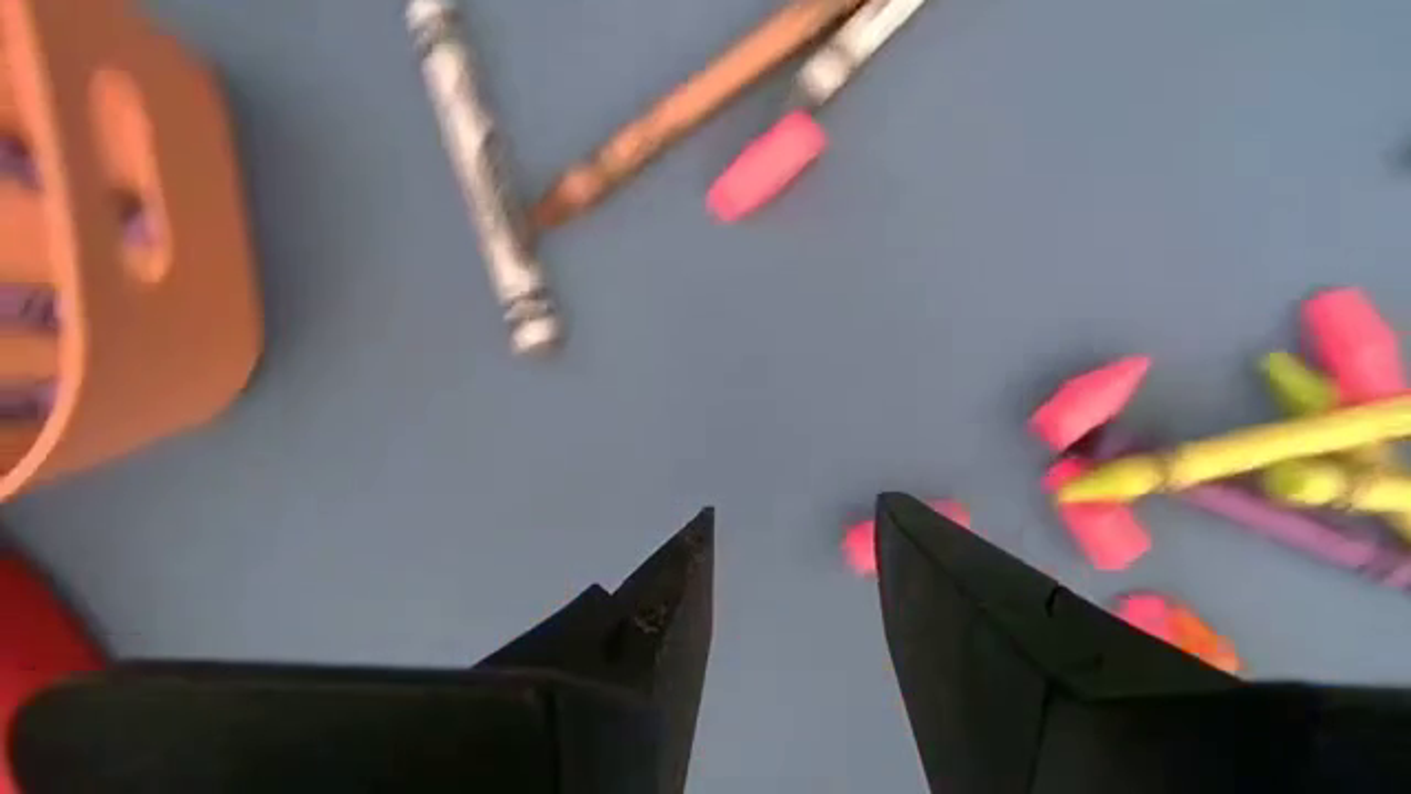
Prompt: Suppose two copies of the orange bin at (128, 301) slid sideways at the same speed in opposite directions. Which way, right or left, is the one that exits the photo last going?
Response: Right

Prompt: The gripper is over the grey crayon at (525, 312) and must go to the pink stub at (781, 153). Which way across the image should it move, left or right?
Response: Right

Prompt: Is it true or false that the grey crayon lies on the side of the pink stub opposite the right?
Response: True

